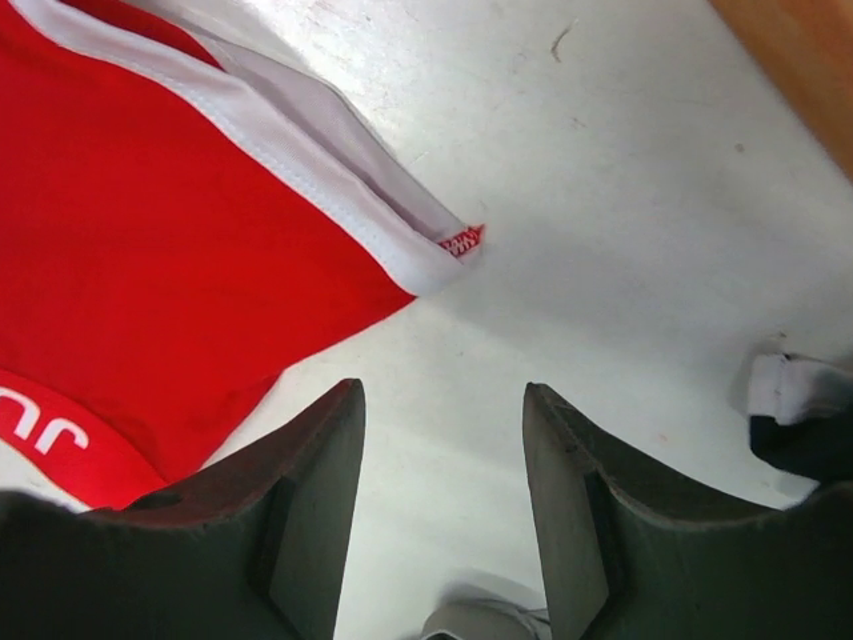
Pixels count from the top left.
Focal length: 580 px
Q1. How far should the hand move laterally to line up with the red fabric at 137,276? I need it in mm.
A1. 96 left

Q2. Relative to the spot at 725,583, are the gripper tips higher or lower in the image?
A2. higher

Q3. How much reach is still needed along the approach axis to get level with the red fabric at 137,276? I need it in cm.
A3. 4.5

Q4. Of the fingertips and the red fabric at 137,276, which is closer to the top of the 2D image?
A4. the red fabric at 137,276

